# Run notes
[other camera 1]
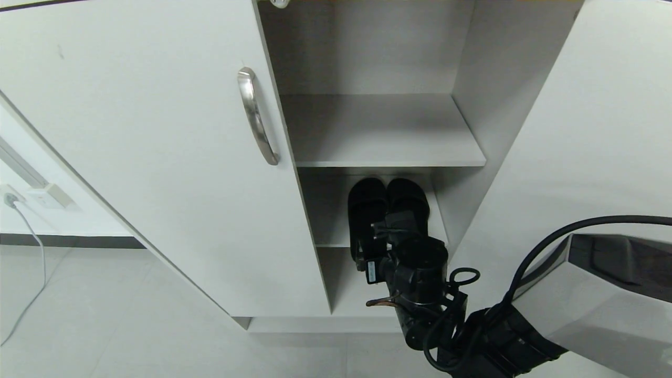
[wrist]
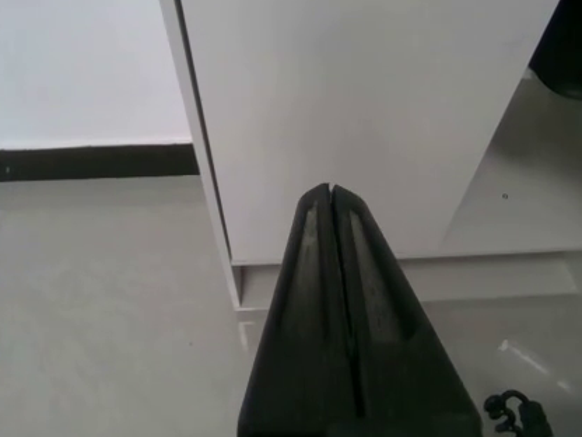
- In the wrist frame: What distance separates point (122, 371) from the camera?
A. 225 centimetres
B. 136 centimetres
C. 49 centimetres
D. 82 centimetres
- C
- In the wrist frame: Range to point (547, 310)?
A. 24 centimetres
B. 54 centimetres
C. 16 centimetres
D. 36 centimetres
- B
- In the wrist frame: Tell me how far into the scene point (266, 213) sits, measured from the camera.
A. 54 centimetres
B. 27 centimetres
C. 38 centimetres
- C
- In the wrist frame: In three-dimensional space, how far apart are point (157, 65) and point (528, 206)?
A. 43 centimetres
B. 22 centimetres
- A
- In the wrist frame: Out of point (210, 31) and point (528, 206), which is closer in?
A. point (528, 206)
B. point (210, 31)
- B
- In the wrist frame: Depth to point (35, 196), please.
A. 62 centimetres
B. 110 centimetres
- A
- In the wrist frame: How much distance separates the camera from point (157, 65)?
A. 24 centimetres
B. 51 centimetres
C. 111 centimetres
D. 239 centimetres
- B
